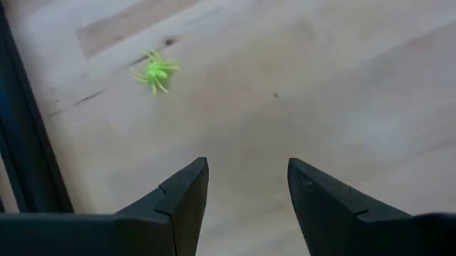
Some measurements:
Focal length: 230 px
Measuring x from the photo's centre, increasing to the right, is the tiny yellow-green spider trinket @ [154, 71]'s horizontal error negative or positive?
negative

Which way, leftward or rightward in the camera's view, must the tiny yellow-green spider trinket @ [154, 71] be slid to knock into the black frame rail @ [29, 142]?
leftward

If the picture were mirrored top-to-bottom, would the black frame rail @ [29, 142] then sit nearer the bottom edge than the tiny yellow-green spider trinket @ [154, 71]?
no

